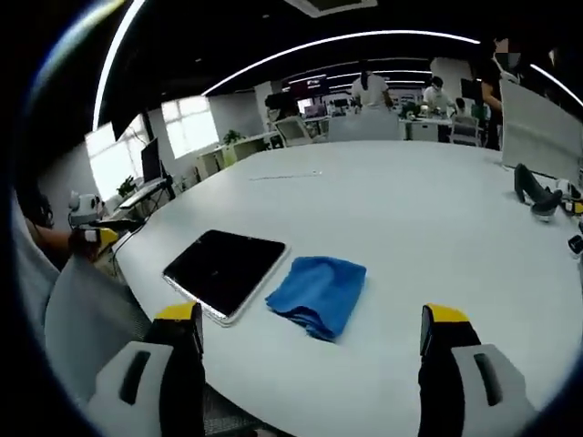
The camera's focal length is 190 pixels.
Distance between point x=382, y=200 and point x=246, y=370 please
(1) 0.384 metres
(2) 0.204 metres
1

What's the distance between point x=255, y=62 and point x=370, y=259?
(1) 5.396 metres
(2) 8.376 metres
1

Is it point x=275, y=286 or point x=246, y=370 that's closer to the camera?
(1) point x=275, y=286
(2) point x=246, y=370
2

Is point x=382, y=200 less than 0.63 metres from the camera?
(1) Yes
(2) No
1

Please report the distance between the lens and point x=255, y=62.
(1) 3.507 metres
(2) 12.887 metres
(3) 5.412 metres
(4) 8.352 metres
1

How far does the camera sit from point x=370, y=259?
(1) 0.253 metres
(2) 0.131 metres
1

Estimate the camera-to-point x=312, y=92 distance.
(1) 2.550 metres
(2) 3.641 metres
1

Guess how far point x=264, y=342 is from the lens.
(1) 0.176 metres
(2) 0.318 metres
1

